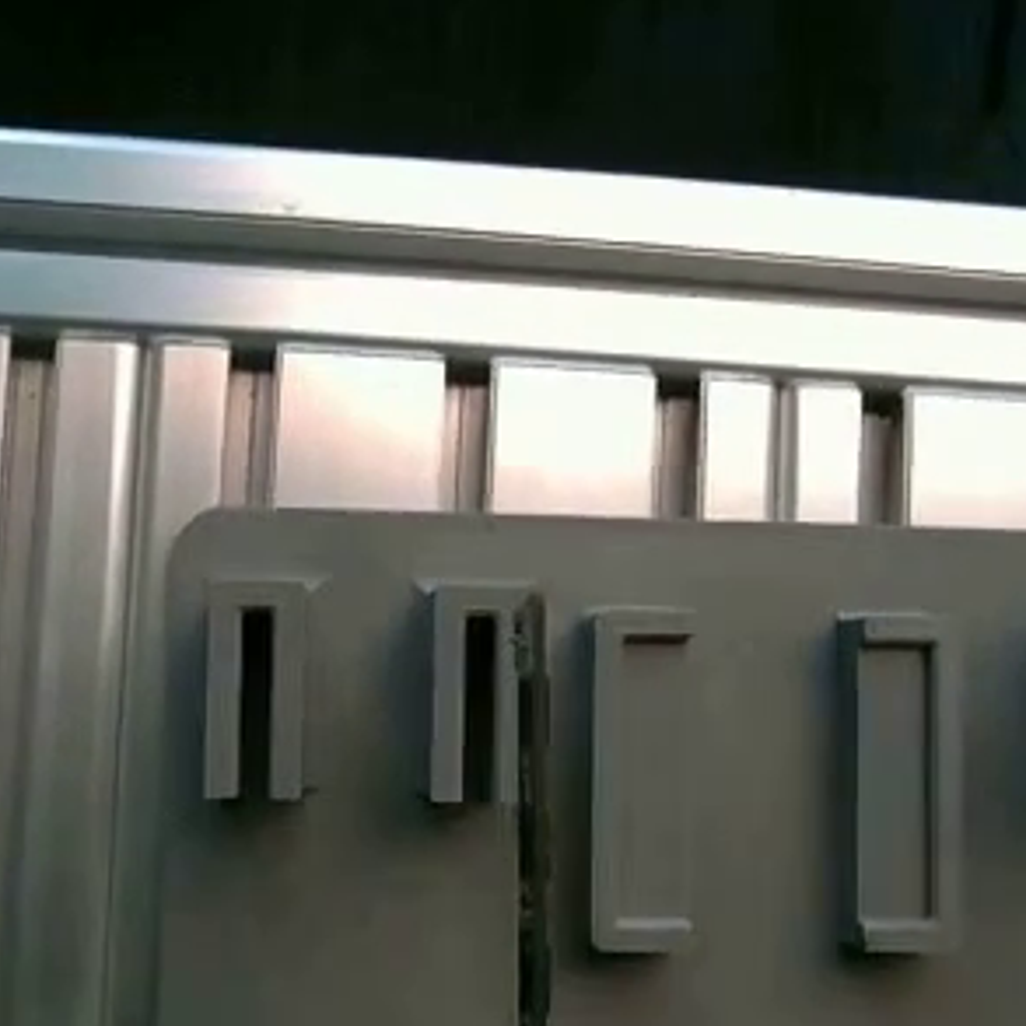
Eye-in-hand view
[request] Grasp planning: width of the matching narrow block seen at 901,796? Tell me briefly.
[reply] roughly 0.8 inches
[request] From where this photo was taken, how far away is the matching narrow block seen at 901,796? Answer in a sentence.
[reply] I'd estimate 9.5 inches.
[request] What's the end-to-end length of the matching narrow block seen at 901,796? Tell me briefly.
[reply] Best guess, 2.3 inches.
